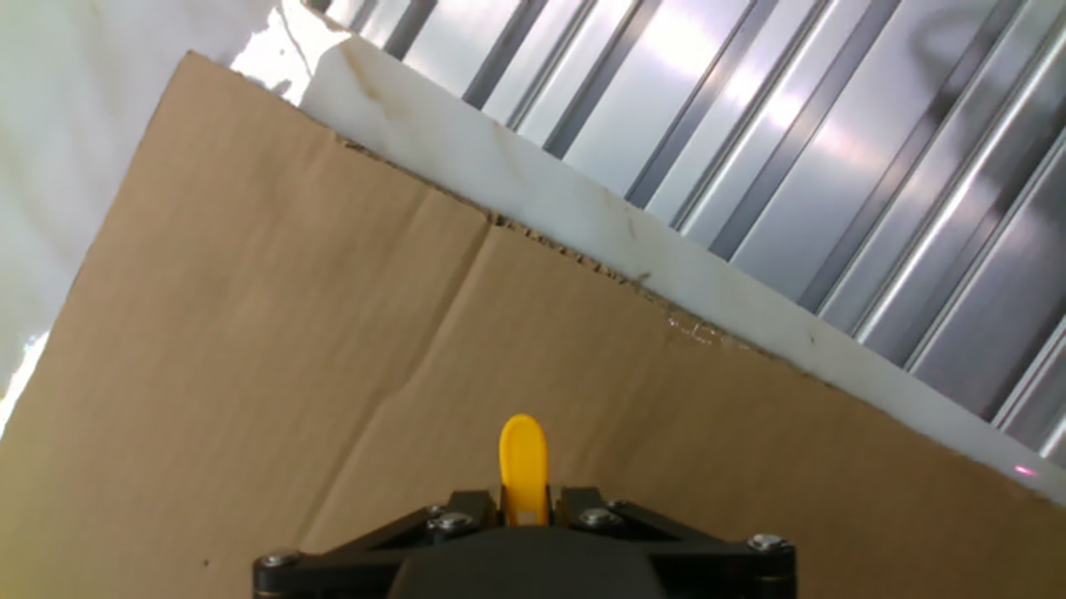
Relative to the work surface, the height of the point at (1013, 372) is 0 mm.
